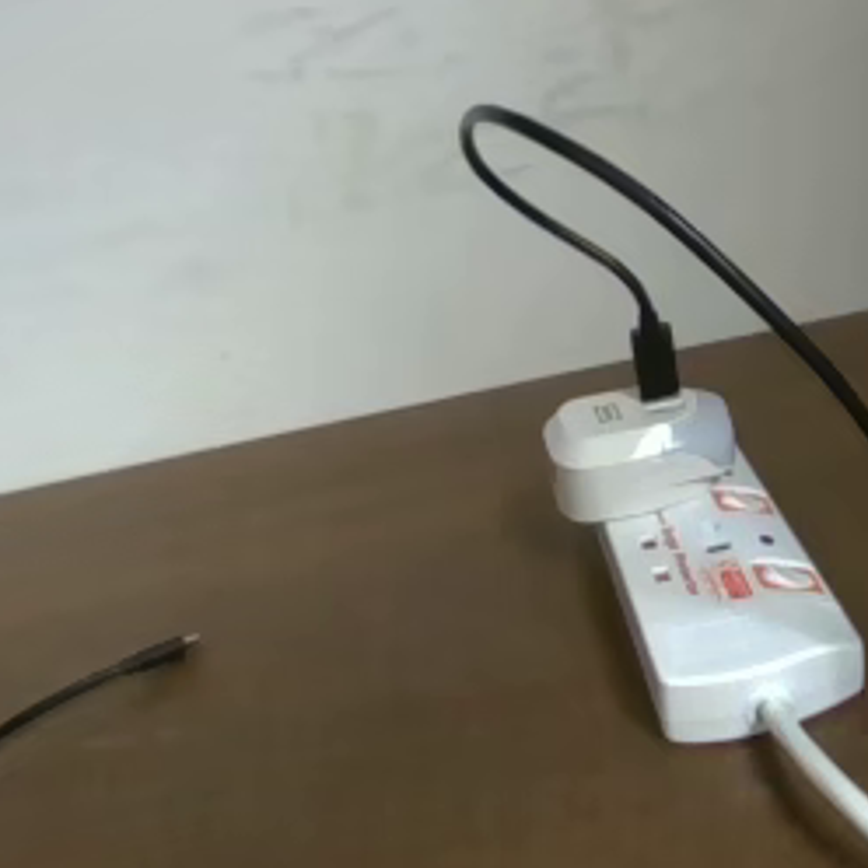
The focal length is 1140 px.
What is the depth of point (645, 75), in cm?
55.1
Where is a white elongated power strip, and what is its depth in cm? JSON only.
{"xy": [743, 631], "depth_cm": 35.4}
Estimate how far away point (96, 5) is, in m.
0.525
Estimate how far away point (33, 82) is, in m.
0.539
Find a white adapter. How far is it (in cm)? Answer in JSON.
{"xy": [642, 453], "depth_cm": 41.8}
